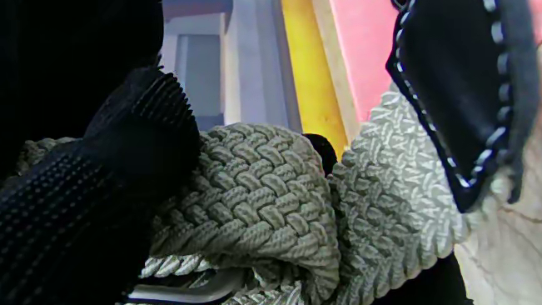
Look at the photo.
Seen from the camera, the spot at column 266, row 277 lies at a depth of 101 mm.
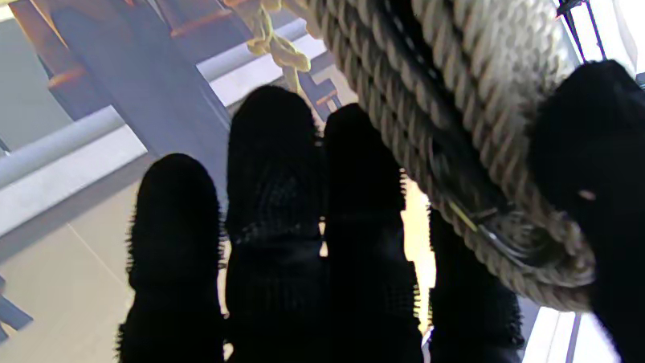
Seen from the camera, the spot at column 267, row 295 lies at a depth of 85 mm.
